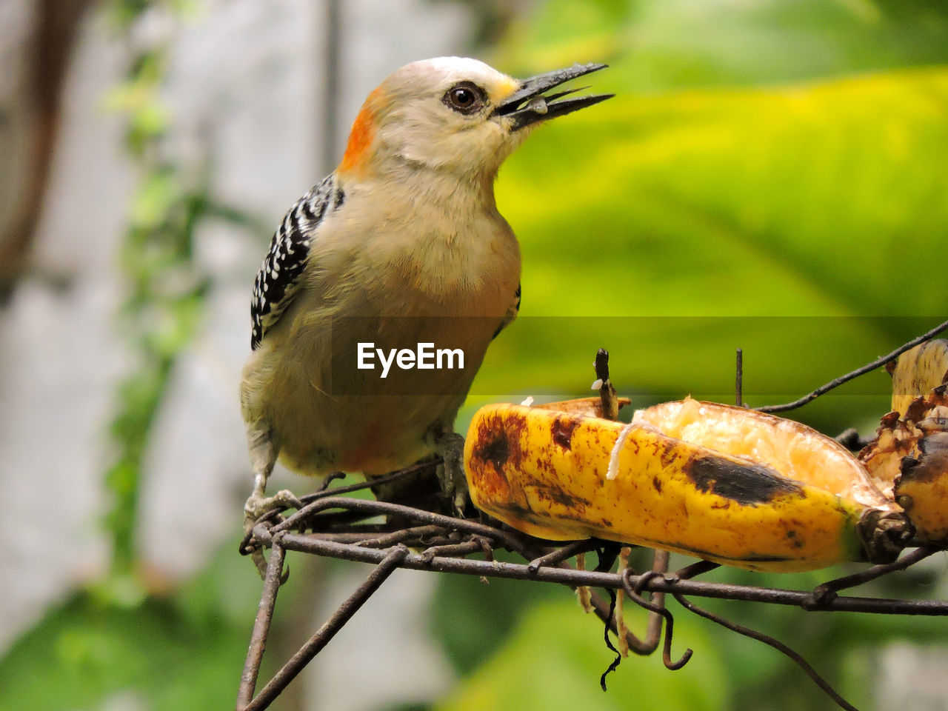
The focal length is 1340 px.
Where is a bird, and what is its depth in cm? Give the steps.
Location: (392, 277)
Edges: (247, 527), (486, 64)
Size in pixels = sqrt((486 - 247)**2 + (527 - 64)**2) = 521 px
Physical size ~ 12.0 cm
Distance from the camera = focal length * physical size / size in pixels = 1340 * 12.0 / 521 = 30.9 cm
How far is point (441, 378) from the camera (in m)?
0.308
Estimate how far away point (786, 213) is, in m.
0.356
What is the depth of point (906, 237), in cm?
35.0
